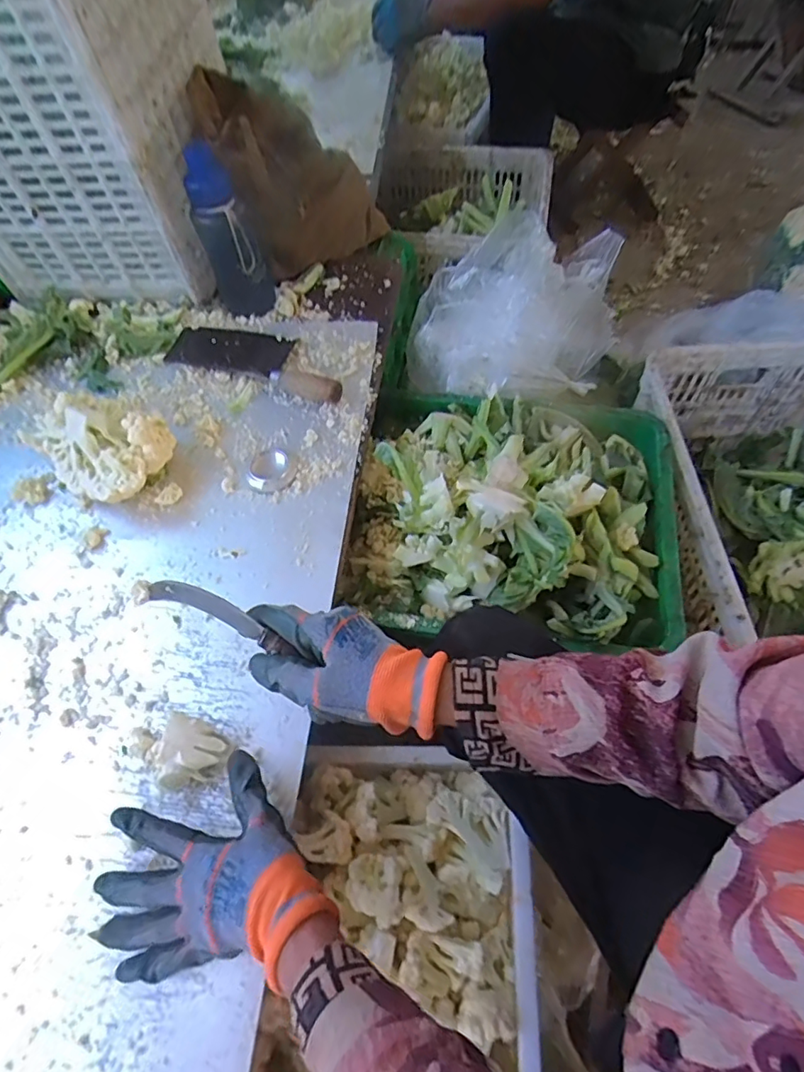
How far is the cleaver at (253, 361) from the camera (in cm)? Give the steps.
Endpoints: (175, 340), (342, 387)
True size ≈ 23.8 cm
Apparent size = √((342 − 175)² + (387 − 340)²) = 173 px
Focal length ≈ 530 px
Depth = focal length × true size / apparent size = 530 × 23.8 / 173 = 72.9 cm
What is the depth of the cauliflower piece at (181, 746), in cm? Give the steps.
Endpoints: (169, 713), (218, 771)
True size ≈ 6.8 cm
Apparent size = √((218 − 169)² + (771 − 713)²) = 76 px
Depth = focal length × true size / apparent size = 530 × 6.8 / 76 = 47.4 cm
